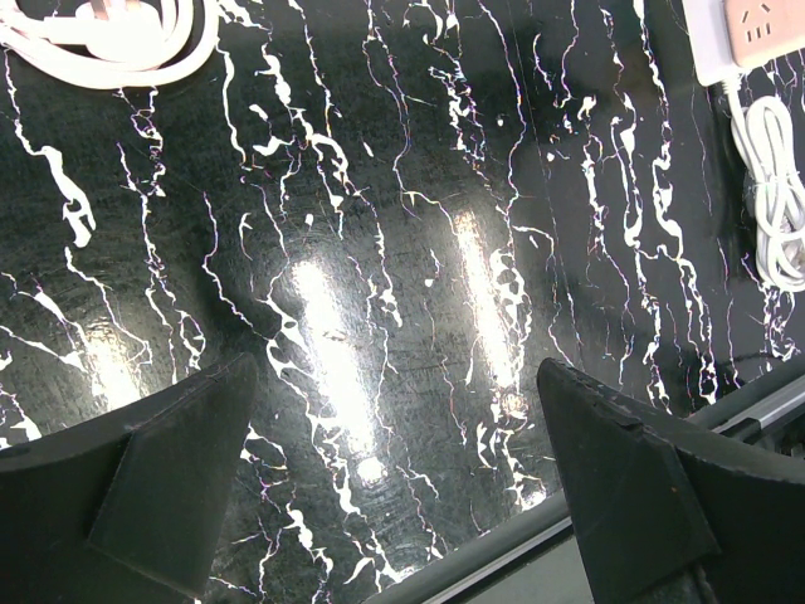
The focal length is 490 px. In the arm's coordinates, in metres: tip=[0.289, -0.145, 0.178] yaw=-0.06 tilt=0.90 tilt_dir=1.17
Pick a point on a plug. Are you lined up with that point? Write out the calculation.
Plug: at (767, 28)
Going straight down, the gripper lands at: (295, 327)
Error right in the picture: about 0.332 m
Error up in the picture: about 0.221 m
Picture right, in the arm's axes = (cos(yaw), sin(yaw)) = (cos(-0.06), sin(-0.06)) = (0.998, -0.060)
Picture up, in the arm's axes = (-sin(yaw), cos(yaw)) = (0.060, 0.998)
Move = error right * picture right + error up * picture up = 0.332 * (0.998, -0.060) + 0.221 * (0.060, 0.998) = (0.345, 0.201) m
New position = tip + move = (0.289, -0.145) + (0.345, 0.201) = (0.634, 0.056) m
Distance to move = sqrt(0.345^2 + 0.201^2) = 0.399 m
Lined up (within 0.02 m)? 0.399 >= 0.02, so no
